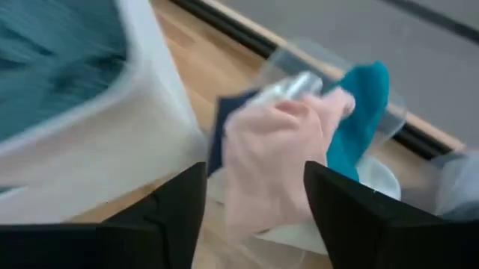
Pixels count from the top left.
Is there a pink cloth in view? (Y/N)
Y
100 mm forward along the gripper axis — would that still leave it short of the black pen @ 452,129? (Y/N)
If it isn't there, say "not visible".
not visible
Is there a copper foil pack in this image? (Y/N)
N
